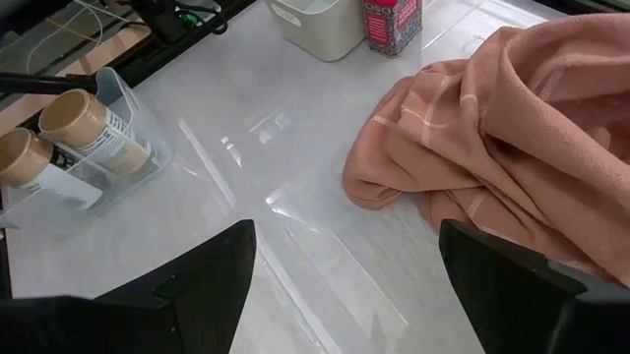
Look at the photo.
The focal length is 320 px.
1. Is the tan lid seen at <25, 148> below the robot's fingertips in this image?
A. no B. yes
A
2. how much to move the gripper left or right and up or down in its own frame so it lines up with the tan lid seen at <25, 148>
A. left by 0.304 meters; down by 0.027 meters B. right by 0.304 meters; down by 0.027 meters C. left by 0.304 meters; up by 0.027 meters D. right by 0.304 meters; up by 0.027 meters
A
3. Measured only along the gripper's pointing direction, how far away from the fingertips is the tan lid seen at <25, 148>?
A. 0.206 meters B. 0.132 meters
A
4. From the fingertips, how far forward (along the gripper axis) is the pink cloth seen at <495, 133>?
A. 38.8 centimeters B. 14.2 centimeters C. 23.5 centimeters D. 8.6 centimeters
B
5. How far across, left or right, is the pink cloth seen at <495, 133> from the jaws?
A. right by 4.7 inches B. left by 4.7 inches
A
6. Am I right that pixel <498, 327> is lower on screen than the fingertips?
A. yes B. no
A
